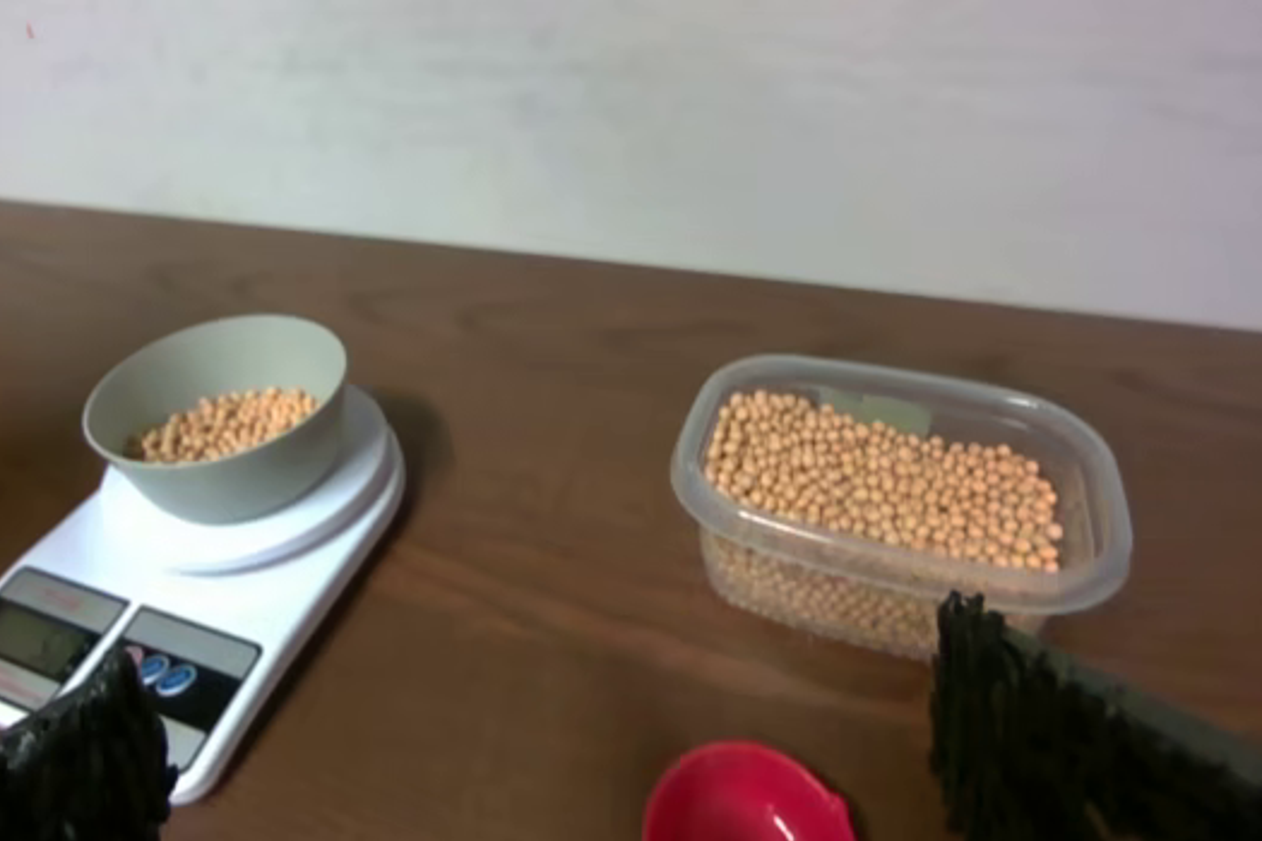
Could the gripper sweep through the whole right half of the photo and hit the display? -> no
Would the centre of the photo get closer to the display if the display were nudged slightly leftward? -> no
